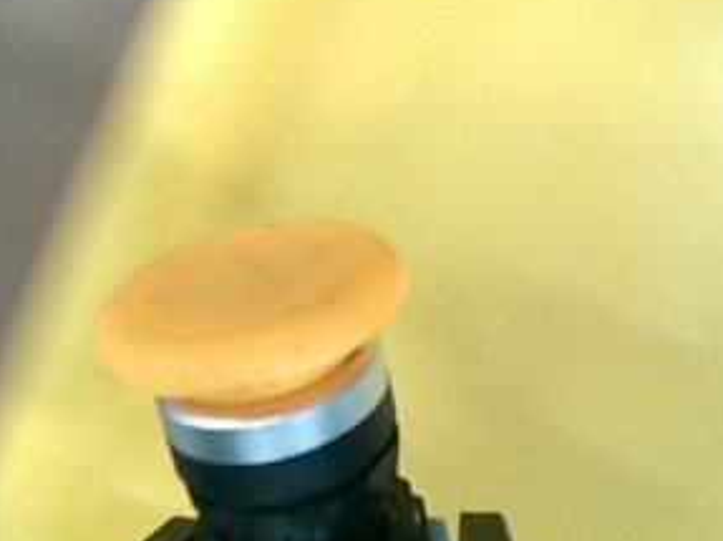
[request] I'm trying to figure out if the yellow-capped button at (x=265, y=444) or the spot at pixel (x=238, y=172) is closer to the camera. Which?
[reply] The yellow-capped button at (x=265, y=444) is the nearer one.
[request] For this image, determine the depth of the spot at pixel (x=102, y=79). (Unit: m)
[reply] Depth: 0.218 metres.
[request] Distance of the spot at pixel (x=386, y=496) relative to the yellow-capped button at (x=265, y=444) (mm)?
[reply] roughly 22 millimetres
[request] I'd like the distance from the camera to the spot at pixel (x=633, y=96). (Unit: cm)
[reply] I'd estimate 21.6 centimetres.
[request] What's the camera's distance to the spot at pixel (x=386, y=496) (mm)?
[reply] About 135 millimetres.
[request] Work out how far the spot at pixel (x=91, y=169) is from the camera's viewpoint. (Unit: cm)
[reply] The spot at pixel (x=91, y=169) sits about 22.5 centimetres away.
